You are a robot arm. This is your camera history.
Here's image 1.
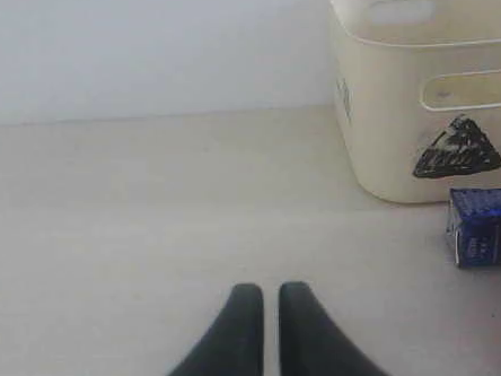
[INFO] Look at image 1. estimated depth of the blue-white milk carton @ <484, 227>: 377 millimeters
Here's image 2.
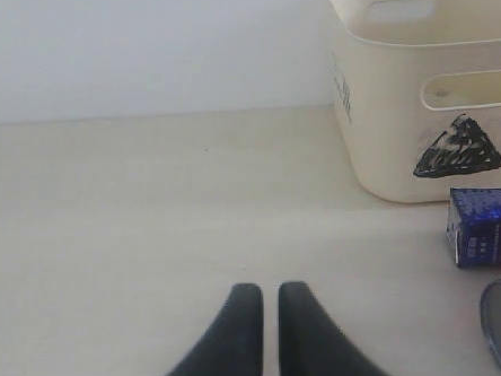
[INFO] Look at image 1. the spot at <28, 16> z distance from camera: 637 millimeters
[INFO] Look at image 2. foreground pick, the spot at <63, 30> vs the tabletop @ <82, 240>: the tabletop @ <82, 240>
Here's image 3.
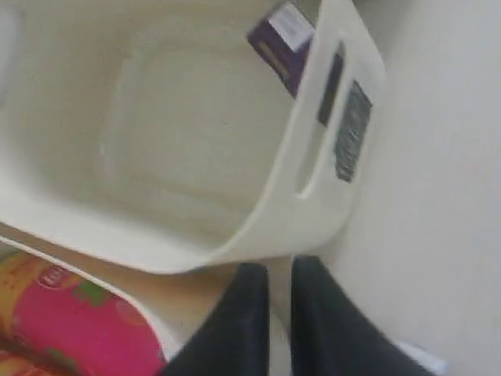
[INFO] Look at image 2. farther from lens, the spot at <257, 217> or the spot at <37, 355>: the spot at <257, 217>
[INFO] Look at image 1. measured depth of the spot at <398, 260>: 418 millimeters
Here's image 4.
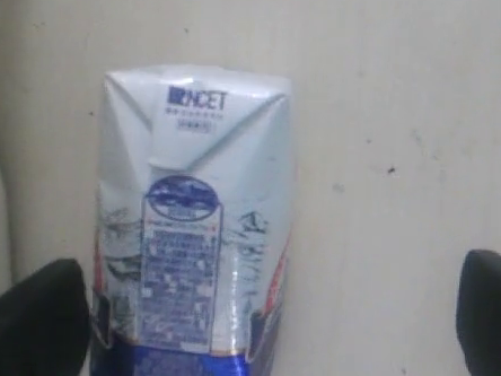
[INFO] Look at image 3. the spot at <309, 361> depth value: 81 millimeters
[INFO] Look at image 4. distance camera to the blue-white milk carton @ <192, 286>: 129 millimeters
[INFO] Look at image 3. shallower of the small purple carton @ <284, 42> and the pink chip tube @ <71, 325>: the small purple carton
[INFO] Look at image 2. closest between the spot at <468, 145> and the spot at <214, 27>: the spot at <468, 145>
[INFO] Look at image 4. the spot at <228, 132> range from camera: 127 millimeters
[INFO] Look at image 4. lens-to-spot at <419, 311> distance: 181 millimeters
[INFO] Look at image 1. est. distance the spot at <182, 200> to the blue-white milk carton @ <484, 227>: 267 millimeters
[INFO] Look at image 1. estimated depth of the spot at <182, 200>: 522 millimeters
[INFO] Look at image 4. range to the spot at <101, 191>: 133 millimeters
